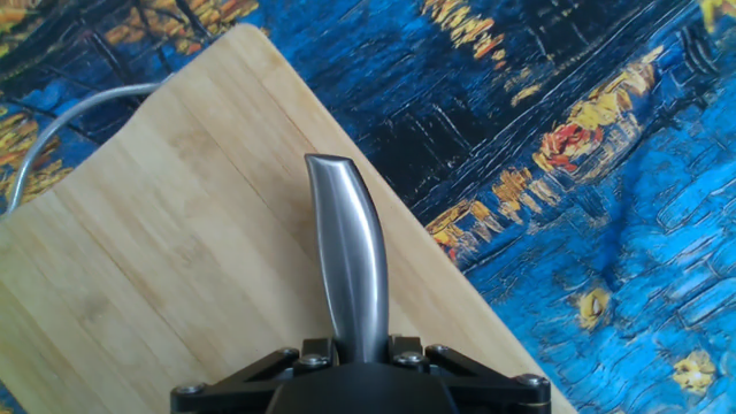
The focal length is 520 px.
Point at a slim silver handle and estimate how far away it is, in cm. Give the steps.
Location: (349, 225)
Endpoints: (320, 261), (385, 252)
Apparent size = sqrt((385 - 320)**2 + (261 - 252)**2) = 66 px
Real size ~ 2.1 cm
Distance = focal length * real size / apparent size = 520 * 2.1 / 66 = 16.5 cm
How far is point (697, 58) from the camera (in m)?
0.290
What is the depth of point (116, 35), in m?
0.297
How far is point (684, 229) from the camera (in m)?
0.293
